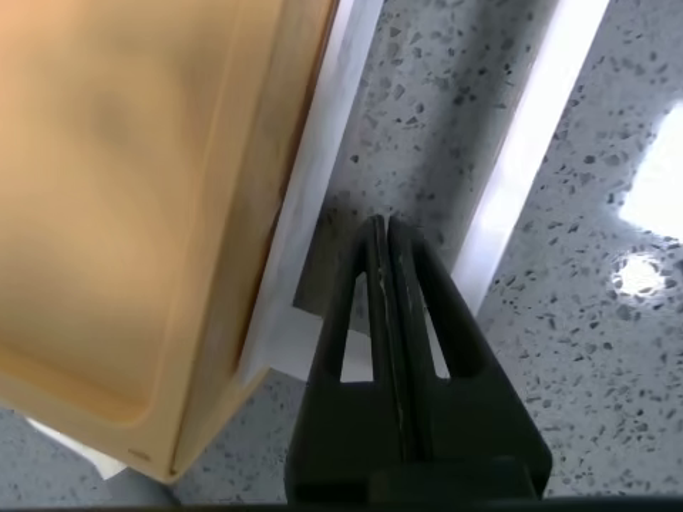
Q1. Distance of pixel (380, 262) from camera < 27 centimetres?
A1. Yes

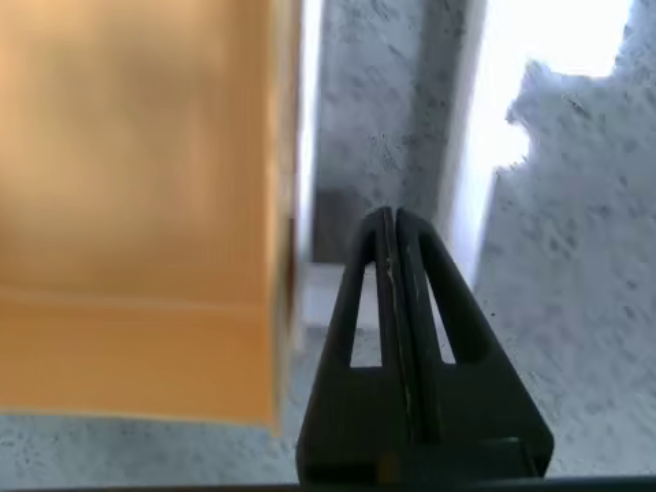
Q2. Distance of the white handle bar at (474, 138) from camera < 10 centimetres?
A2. No

